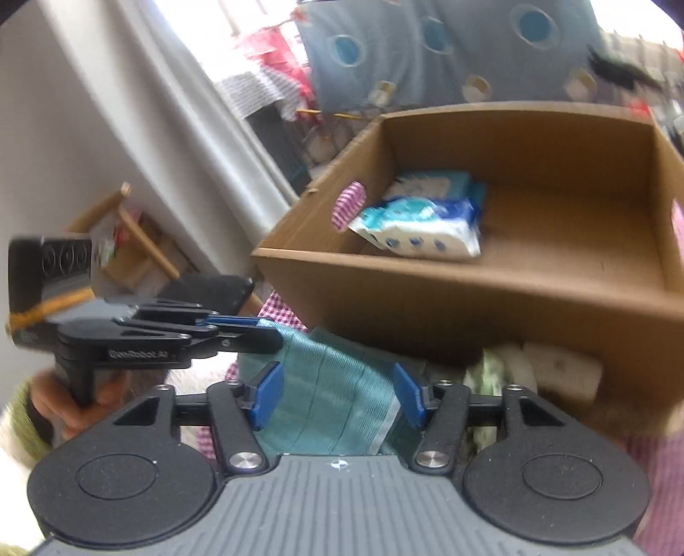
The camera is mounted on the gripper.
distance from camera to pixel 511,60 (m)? The depth is 1.052 metres.
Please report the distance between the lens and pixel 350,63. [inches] Close to 58.4 inches.
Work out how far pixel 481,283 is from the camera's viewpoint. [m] The depth is 0.152 metres.
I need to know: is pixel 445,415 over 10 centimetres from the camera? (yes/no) No.
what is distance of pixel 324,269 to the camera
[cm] 21.9 centimetres or so.
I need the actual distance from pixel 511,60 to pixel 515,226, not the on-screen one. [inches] I'd say 55.5 inches.
